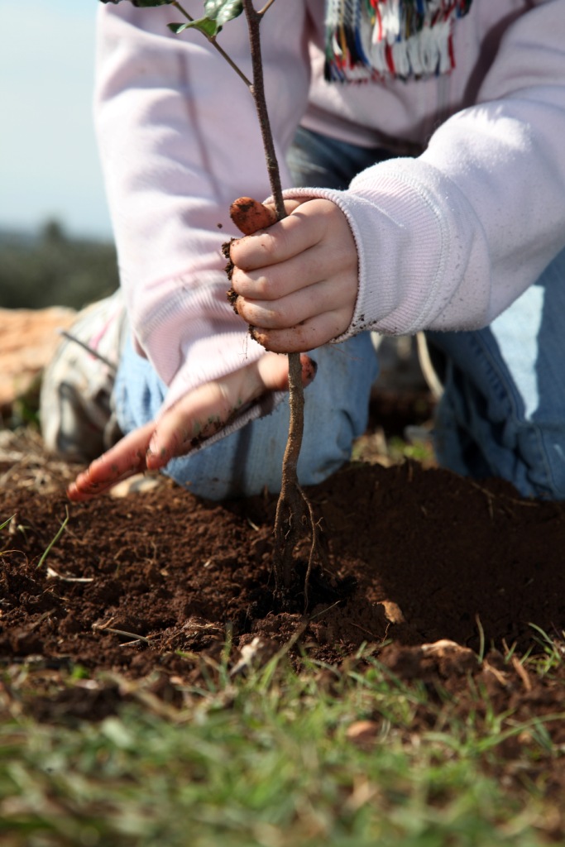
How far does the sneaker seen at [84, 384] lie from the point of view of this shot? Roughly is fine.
Around 670 millimeters.

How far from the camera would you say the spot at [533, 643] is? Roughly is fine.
Around 443 millimeters.

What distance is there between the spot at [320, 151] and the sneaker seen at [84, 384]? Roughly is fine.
Around 175 millimeters.

